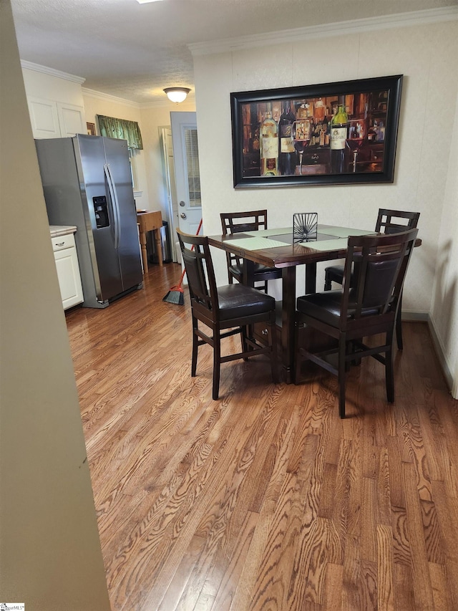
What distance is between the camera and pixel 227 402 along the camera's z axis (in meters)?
2.34

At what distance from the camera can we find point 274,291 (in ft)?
13.3

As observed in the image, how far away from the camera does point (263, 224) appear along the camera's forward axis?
136 inches

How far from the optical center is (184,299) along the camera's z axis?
430 cm

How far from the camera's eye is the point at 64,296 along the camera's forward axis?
3.86 meters

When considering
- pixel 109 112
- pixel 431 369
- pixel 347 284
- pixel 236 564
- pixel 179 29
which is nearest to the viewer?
pixel 236 564

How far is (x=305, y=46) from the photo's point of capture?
3.20 metres

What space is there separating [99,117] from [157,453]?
4.84 metres

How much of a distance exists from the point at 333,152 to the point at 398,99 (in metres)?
0.61

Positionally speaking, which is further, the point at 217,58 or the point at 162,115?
the point at 162,115

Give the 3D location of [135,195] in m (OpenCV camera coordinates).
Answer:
(-1.48, -1.75, 6.08)

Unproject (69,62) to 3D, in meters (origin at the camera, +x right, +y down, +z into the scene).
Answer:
(-1.61, -2.45, 3.88)

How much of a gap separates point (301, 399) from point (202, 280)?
3.08ft

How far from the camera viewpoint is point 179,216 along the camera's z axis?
4.80 metres

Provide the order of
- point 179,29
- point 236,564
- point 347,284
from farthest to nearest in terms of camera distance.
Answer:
point 179,29 → point 347,284 → point 236,564

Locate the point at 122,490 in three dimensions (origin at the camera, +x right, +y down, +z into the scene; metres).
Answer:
(-0.47, 0.82, 1.70)

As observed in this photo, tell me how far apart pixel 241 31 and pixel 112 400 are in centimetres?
305

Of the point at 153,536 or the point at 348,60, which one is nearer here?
the point at 153,536

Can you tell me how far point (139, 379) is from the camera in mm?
2652

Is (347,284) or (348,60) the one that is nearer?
(347,284)

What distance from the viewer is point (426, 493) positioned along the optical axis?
161 cm

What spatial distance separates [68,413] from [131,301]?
12.3ft

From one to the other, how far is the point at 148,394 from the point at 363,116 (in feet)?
9.14
